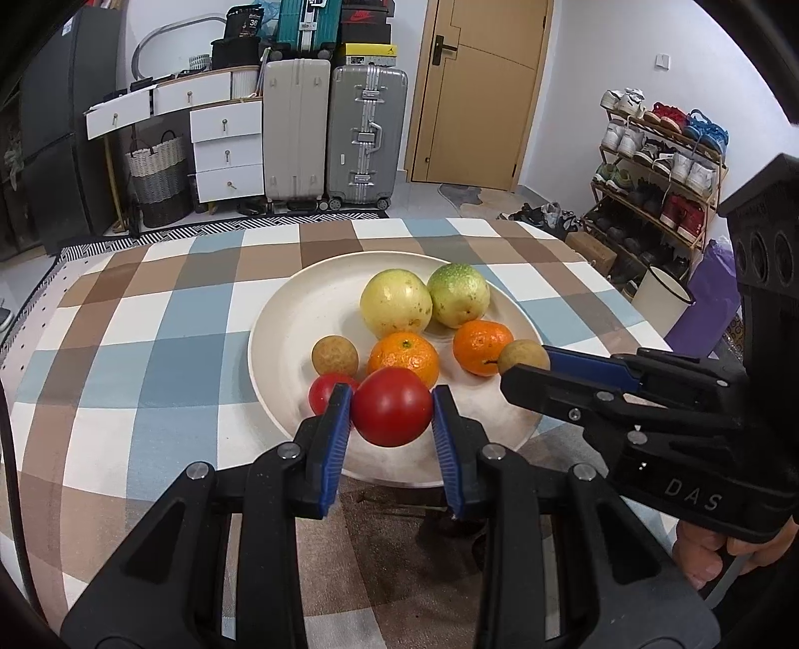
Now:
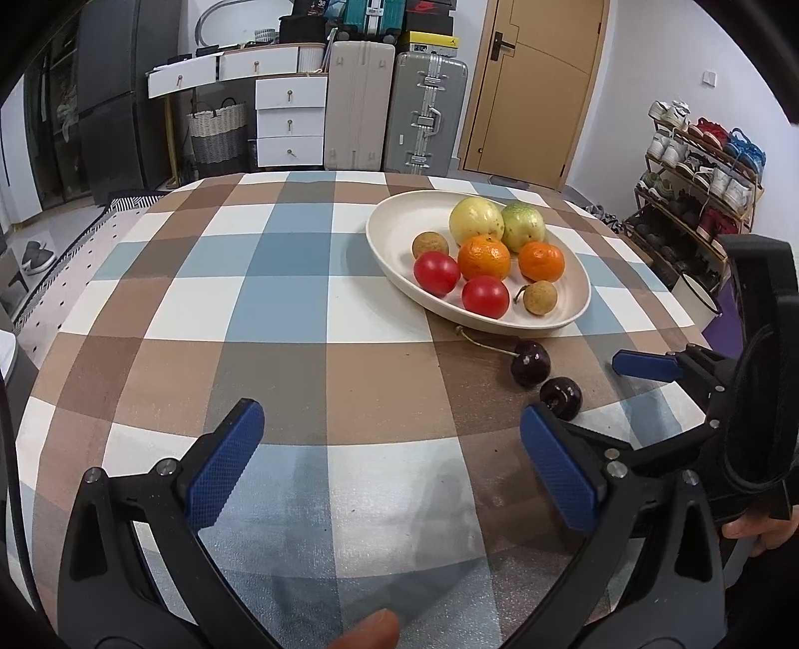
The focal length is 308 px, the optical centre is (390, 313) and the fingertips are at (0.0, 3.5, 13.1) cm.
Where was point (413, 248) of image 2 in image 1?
[313, 360]
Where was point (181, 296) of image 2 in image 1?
[84, 434]
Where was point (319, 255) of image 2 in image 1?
[213, 369]
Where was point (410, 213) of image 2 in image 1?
[317, 293]
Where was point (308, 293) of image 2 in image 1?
[197, 434]
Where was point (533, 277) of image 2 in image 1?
[473, 370]
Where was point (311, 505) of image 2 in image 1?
out of view
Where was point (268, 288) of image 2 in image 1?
[160, 425]
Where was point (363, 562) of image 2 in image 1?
out of view
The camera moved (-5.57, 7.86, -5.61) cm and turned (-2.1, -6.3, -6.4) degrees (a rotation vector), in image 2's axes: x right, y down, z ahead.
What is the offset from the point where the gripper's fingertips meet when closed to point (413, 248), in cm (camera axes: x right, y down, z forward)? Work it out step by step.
In image 1: (313, 360)
Lens distortion: small
Without the rotation = (313, 360) rotated by (2.1, 6.3, 6.4) degrees = (344, 341)
Disparity in y = 341 - 248 = 93 px
Pixels from centre = 341 - 313 = 28 px
Depth = (focal length * move down - pixels from centre * move ahead) / disparity = (308 * 7.86 - 28 * (-5.61)) / 93 = (2420.88 - (-157.08)) / 93 = 2577.96 / 93 = 27.7 cm
Right of the camera = (x - centre x) * depth / focal length = (413 - 390) * 27.7 / 308 = 2.1 cm
Down from the camera = (y - centre y) * depth / focal length = (248 - 313) * 27.7 / 308 = -5.8 cm
Offset = (right, down, depth) - fingertips = (2.1, -5.8, 27.7) - (0.0, 3.5, 13.1) = (2.1, -9.3, 14.6) cm
Between the fingers? no
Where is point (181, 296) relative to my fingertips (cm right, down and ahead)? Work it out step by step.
In image 1: (84, 434)
Lens distortion: too large to triangulate
Depth: about 22.0 cm
Right of the camera: about -18.0 cm
Down from the camera: about -1.4 cm
Offset = (right, down, depth) - fingertips = (-18.0, -1.4, 22.0) - (0.0, 3.5, 13.1) = (-18.0, -4.9, 8.9) cm
Between the fingers? no
